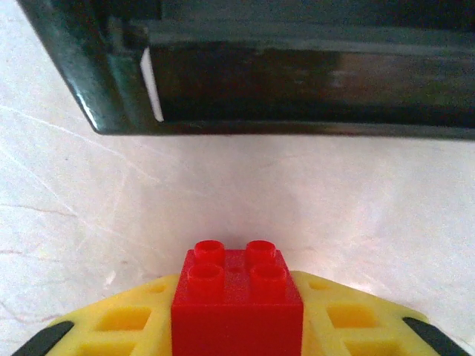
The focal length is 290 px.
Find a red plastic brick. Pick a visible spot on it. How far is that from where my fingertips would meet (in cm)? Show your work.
Where the fingertips would meet: at (235, 289), depth ~ 9.3 cm
Red plastic brick: at (238, 307), depth ~ 6.6 cm
Forward = object depth - fingertip depth = 6.6 - 9.3 = -2.7 cm
Right of the fingertips ~ 0.0 cm
Down from the fingertips ~ -0.6 cm
Straight-line distance = sqrt(forward**2 + right**2 + down**2) = sqrt((-2.7)**2 + 0.0**2 + (-0.6)**2) = 2.8 cm
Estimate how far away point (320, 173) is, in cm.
10.2
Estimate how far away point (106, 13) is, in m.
0.043
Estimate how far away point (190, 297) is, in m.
0.070
